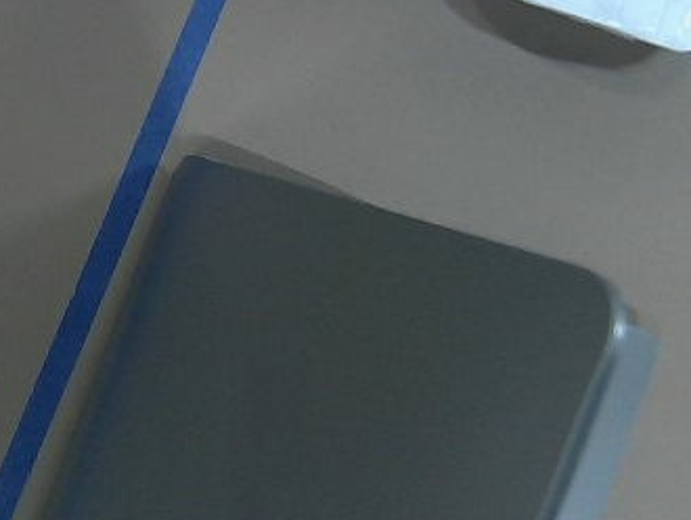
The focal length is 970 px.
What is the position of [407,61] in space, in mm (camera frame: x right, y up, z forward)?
(22, 71, 349)

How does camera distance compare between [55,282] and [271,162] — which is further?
[271,162]

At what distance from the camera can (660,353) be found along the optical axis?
41.7cm

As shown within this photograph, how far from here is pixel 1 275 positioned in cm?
30.2

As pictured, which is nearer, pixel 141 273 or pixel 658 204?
pixel 141 273

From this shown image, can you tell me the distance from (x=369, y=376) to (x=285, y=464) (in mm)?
31

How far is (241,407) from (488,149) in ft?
0.562

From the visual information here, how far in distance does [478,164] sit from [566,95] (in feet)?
0.149

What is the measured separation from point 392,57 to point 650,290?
14.9 cm

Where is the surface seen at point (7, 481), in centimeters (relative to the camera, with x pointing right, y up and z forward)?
(-11.0, -7.2, 31.3)

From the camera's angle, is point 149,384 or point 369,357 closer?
point 369,357

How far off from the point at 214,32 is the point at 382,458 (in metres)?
0.178

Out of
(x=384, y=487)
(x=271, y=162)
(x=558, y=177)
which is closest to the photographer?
(x=384, y=487)

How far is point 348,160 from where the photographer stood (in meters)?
0.347

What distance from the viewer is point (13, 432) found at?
312mm

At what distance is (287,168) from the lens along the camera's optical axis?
1.108 ft

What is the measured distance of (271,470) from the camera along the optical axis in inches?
8.63

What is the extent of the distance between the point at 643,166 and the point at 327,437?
241 millimetres

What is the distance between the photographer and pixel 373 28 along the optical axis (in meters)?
0.341

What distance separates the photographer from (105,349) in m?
0.320

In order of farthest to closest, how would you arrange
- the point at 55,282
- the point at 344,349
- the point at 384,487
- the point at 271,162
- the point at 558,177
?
the point at 558,177 → the point at 271,162 → the point at 55,282 → the point at 344,349 → the point at 384,487

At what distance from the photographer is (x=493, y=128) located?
1.208 ft

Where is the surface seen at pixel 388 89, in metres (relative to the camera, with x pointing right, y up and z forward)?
(0.015, 0.061, 0.348)
